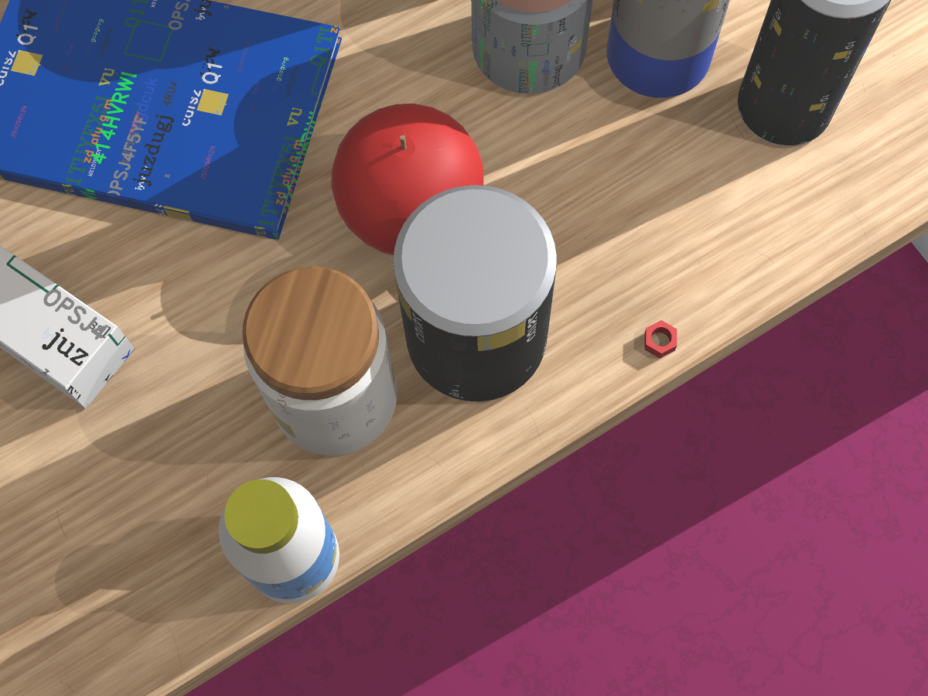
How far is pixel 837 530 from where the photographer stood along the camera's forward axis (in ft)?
5.217

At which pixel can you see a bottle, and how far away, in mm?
[279,539], 561 mm

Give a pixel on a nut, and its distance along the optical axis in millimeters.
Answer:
(663, 329), 693 millimeters

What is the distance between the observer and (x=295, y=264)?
714 millimetres

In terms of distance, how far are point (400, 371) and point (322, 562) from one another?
0.400 feet

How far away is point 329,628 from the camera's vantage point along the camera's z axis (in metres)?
1.562

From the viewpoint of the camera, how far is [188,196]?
715 millimetres

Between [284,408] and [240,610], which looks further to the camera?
[240,610]

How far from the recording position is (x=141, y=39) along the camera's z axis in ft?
2.454

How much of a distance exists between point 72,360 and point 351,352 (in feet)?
0.541

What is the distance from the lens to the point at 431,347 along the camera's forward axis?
622 mm

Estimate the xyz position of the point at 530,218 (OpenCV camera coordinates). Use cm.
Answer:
(3.0, -5.9, 60.0)

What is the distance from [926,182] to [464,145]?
25.9 cm

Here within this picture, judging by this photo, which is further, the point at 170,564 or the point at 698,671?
the point at 698,671

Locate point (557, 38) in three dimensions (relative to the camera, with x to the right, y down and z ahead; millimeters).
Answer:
(49, -162, 690)

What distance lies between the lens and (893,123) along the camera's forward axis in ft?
2.415

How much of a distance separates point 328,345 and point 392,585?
103.3 cm

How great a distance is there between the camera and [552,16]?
0.672m

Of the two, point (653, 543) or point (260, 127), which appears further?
point (653, 543)
